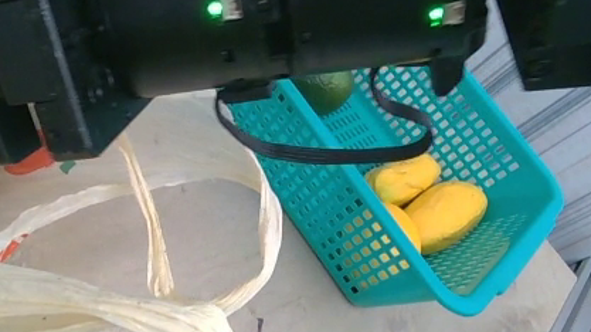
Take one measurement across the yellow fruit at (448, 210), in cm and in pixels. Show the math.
Real size: about 5.6 cm
Edge pixels: (438, 185), (460, 239)
Apparent size = sqrt((460 - 438)^2 + (239 - 185)^2) = 58 px
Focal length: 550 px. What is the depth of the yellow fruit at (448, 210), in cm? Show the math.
Distance from the camera = focal length * real size / apparent size = 550 * 5.6 / 58 = 53.1 cm
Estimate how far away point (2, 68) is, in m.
0.147
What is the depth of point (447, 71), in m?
0.166
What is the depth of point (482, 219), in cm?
53.5
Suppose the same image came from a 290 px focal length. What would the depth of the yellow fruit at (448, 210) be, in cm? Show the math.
Distance from the camera = focal length * real size / apparent size = 290 * 5.6 / 58 = 28.0 cm
